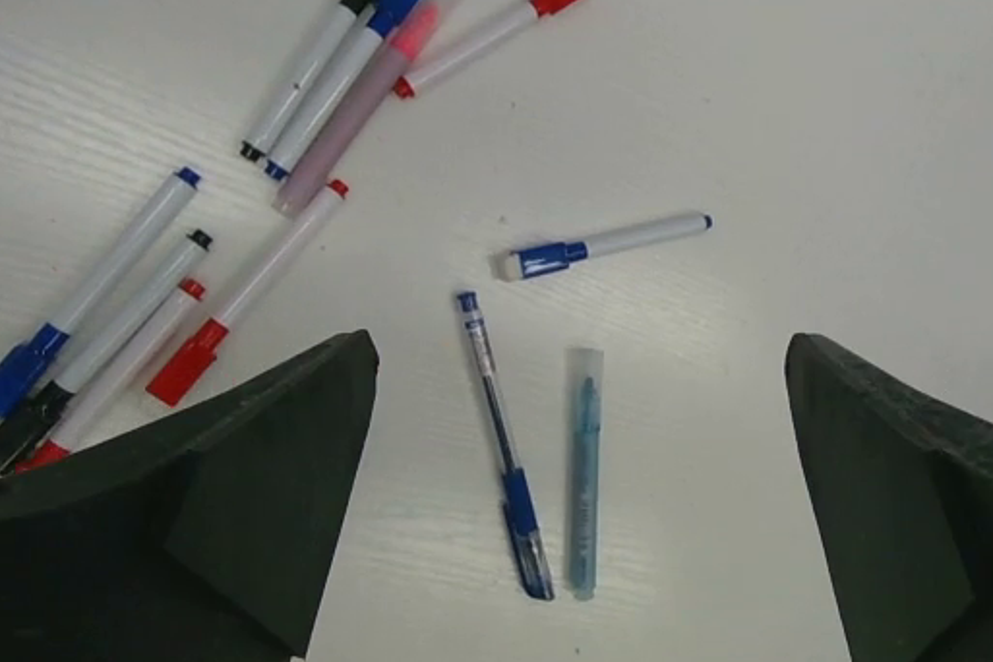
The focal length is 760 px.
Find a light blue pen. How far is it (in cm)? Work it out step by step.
Location: (585, 525)
Endpoints: (581, 599), (589, 349)
Size in pixels = sqrt((589 - 581)^2 + (599 - 349)^2) = 250 px
Actual size ≈ 12.0 cm
Distance from the camera = focal length * actual size / size in pixels = 760 * 12.0 / 250 = 36.5 cm
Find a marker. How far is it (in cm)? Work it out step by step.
Location: (180, 374)
Endpoints: (160, 397), (341, 183)
Size in pixels = sqrt((341 - 160)^2 + (397 - 183)^2) = 280 px
Actual size ≈ 10.3 cm
Distance from the camera = focal length * actual size / size in pixels = 760 * 10.3 / 280 = 28.0 cm
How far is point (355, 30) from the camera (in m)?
0.305
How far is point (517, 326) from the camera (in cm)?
34.5
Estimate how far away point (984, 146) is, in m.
0.471
